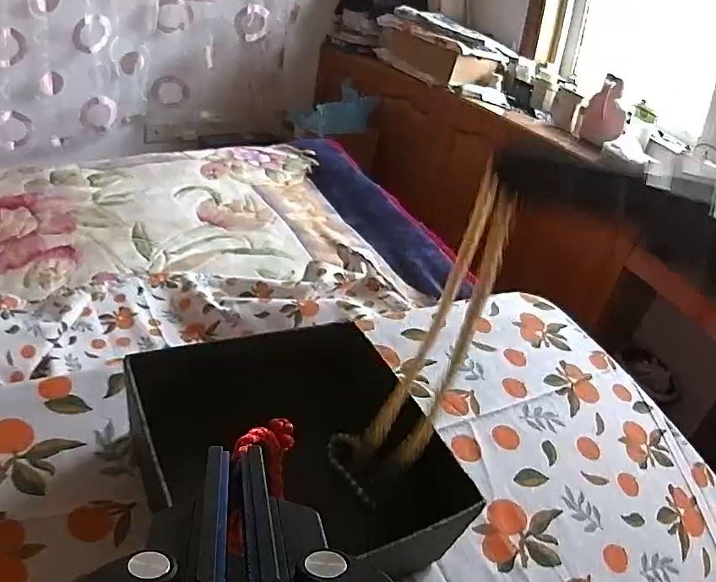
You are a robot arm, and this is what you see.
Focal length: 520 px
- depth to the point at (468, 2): 1.91 meters.
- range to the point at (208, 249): 0.92 meters.
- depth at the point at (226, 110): 1.98 meters.
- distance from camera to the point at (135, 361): 0.22 meters.
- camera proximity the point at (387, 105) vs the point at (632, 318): The point at (632, 318).
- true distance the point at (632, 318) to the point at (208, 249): 1.30 meters.
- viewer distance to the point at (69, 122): 1.65 meters.
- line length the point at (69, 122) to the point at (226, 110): 0.63 meters.
